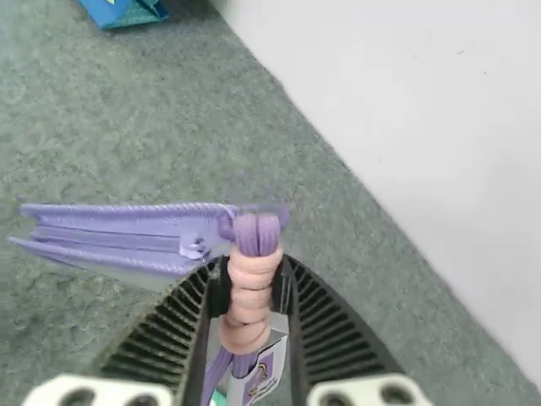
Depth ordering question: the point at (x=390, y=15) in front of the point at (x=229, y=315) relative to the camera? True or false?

False.

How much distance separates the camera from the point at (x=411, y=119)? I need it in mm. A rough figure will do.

387 mm.

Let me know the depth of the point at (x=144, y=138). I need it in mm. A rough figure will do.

381 mm.

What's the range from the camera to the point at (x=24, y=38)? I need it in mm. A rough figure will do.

377 mm.

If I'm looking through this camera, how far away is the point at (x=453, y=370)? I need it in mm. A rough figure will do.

401 mm.

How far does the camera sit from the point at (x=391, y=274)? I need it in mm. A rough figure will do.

426 mm.

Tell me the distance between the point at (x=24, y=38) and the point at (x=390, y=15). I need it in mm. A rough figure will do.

355 mm.

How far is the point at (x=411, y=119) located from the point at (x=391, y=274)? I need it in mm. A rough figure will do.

169 mm.

